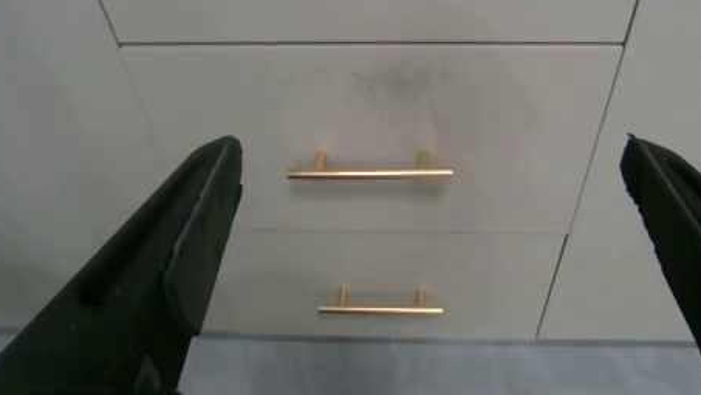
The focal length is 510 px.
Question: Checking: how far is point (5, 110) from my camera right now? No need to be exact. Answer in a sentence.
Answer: Point (5, 110) appears at a camera distance of 47 cm.

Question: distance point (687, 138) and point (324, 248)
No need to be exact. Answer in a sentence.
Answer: The straight-line distance between point (687, 138) and point (324, 248) is 39 cm.

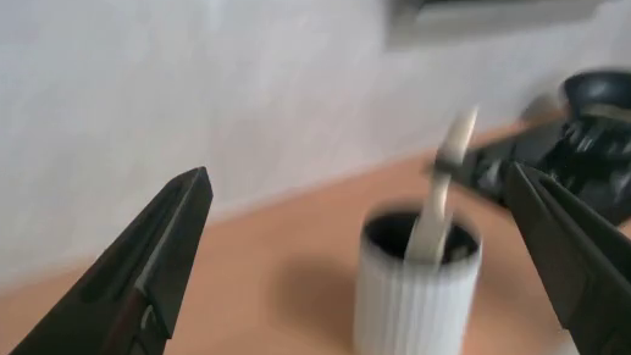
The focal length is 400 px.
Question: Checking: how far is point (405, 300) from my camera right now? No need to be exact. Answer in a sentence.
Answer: Point (405, 300) appears at a camera distance of 41 cm.

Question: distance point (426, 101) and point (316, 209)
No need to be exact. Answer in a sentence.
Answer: The straight-line distance between point (426, 101) and point (316, 209) is 47 cm.

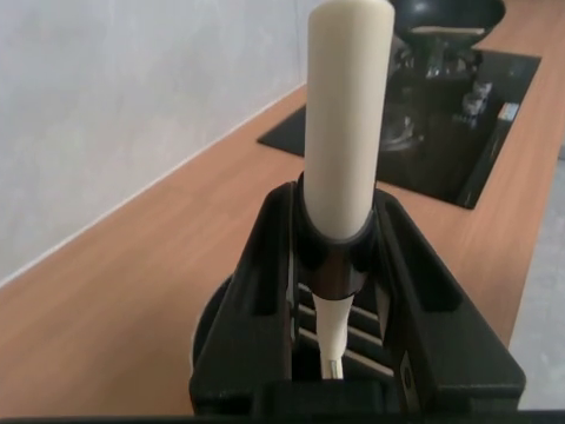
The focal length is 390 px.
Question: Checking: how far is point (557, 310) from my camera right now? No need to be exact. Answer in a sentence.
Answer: Point (557, 310) appears at a camera distance of 133 cm.

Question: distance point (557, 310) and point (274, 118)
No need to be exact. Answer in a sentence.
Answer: The straight-line distance between point (557, 310) and point (274, 118) is 127 cm.

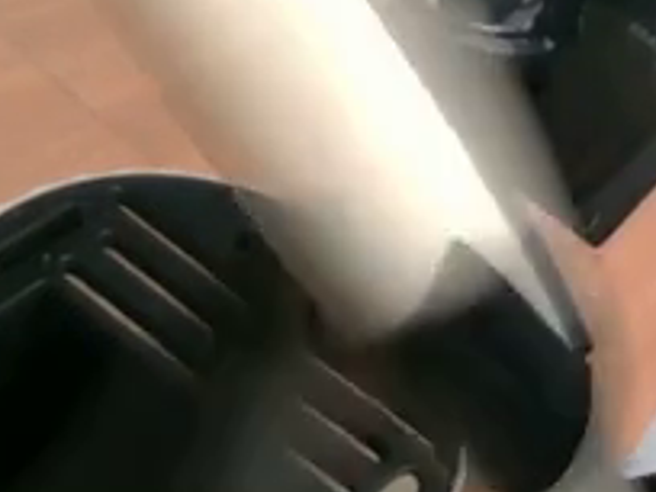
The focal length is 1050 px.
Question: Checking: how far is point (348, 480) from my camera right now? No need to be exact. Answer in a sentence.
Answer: Point (348, 480) appears at a camera distance of 26 cm.

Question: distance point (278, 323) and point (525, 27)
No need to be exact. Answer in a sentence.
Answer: The straight-line distance between point (278, 323) and point (525, 27) is 57 cm.

